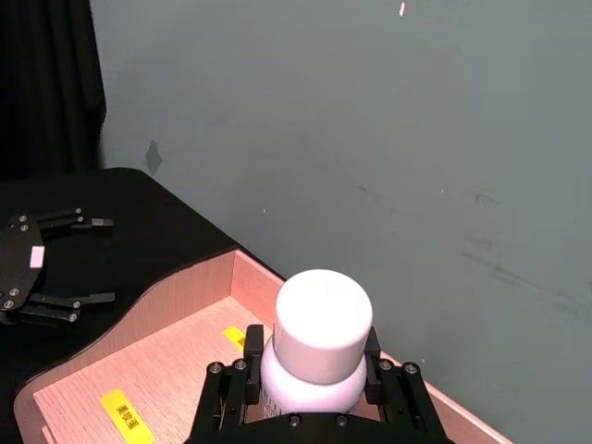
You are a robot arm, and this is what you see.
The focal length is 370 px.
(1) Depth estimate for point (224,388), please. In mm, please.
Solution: Around 134mm.
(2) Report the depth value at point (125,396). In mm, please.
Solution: Approximately 253mm.
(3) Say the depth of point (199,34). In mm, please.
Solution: Somewhere near 554mm.
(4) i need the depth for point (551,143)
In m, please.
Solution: It's about 0.287m away.
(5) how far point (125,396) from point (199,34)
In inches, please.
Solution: That's roughly 20.0in.
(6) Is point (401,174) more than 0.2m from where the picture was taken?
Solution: yes
